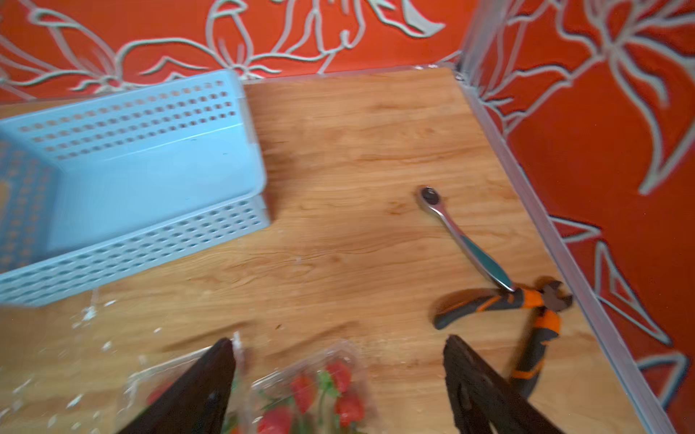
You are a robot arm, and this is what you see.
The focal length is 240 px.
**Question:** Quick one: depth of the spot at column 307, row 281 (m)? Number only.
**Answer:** 0.286

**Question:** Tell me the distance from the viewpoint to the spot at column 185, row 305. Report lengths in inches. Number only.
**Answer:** 10.8

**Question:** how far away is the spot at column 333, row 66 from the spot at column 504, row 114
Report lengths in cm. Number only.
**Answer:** 33.7

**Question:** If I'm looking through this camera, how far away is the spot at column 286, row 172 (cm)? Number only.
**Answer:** 36.1

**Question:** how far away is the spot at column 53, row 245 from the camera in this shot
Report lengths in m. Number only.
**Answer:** 0.303

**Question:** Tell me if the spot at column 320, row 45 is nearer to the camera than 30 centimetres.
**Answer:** No.

